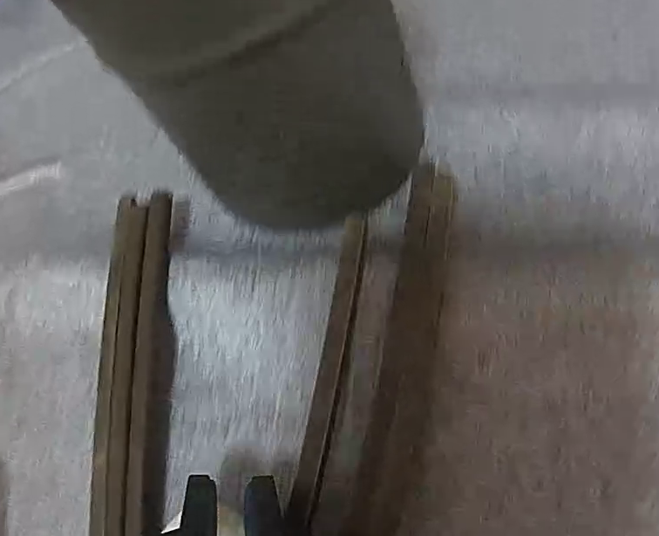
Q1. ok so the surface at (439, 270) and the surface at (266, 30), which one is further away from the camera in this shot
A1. The surface at (439, 270).

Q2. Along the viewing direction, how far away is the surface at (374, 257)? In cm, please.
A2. 15 centimetres.

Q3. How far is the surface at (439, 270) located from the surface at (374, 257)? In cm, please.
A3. 2 centimetres.

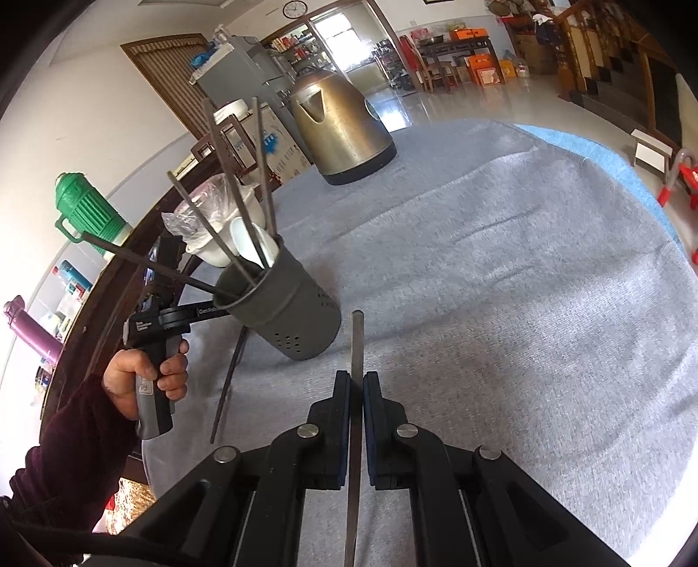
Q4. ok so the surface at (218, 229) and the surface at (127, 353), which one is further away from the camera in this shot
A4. The surface at (218, 229).

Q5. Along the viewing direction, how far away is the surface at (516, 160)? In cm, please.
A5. 28 centimetres.

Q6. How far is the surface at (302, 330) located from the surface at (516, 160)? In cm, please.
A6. 35 centimetres.

